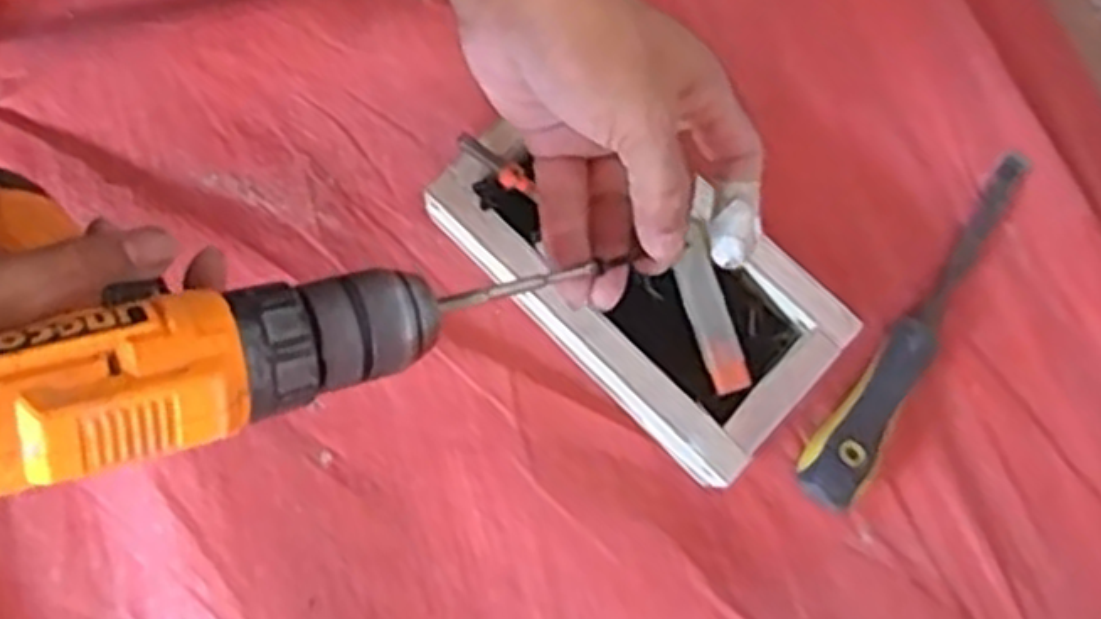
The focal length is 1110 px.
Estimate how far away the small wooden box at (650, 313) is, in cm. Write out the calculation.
Edges: (463, 135), (781, 425)
True span across the line of sight ~ 23.0 cm
Apparent span = sqrt((781 - 463)**2 + (425 - 135)**2) = 430 px
Distance from the camera = focal length * true span / apparent span = 1110 * 23.0 / 430 = 59.4 cm
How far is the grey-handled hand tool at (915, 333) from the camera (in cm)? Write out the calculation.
Edges: (1029, 165), (807, 493)
True span across the line of sight ~ 21.8 cm
Apparent span = sqrt((1029 - 807)**2 + (493 - 165)**2) = 396 px
Distance from the camera = focal length * true span / apparent span = 1110 * 21.8 / 396 = 61.1 cm
